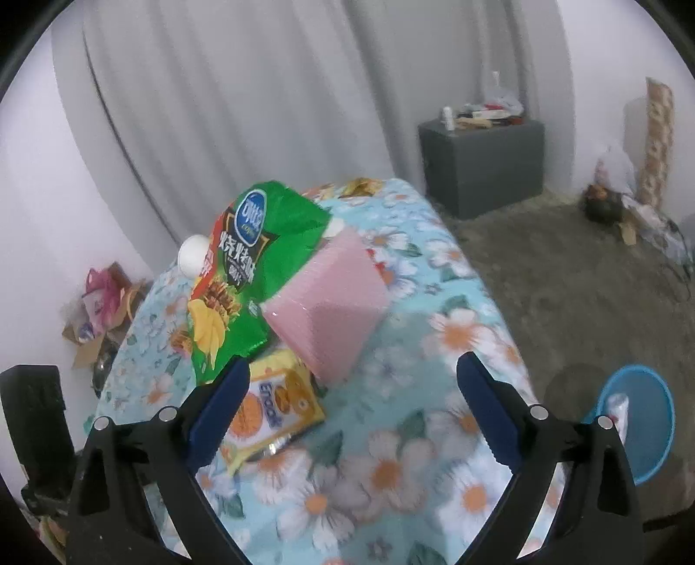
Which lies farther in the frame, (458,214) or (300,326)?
(458,214)

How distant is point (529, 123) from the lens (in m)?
0.86

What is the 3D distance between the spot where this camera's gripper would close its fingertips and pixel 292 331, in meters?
0.05

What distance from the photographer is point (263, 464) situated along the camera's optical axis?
0.574 feet

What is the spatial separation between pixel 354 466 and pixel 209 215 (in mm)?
1425

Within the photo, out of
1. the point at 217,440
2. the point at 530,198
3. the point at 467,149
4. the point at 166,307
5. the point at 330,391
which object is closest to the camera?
the point at 217,440

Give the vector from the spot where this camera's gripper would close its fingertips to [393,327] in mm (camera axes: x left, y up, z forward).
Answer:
(-33, 3, 112)

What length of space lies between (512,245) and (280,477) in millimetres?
1095

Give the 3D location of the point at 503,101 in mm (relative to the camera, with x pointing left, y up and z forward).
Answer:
(-738, 949, 948)

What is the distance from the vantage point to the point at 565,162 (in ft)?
2.98

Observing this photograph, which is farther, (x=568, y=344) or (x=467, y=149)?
(x=467, y=149)

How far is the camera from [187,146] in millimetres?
995

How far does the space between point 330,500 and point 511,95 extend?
1.66 meters

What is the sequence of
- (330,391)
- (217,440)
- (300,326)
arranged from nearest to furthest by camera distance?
(217,440), (300,326), (330,391)

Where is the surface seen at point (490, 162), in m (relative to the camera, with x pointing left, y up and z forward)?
(-0.562, 0.536, 0.935)

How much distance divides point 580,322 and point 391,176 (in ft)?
3.15

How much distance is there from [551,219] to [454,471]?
127.7 cm

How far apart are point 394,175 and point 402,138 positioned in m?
0.18

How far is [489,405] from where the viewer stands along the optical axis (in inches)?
3.12

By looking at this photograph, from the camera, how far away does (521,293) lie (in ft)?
2.58

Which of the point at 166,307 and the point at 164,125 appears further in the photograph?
the point at 164,125

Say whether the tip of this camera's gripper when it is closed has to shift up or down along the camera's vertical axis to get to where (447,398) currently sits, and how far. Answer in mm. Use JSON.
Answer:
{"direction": "down", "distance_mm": 44}

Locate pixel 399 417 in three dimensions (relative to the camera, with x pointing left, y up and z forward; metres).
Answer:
(-0.032, -0.094, 0.182)

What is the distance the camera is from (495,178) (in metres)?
0.99

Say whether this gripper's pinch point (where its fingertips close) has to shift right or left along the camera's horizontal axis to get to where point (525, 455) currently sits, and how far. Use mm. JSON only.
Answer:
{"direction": "right", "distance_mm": 46}

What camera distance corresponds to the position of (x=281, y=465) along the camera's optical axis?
17.2 centimetres

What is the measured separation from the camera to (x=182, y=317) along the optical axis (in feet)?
1.15
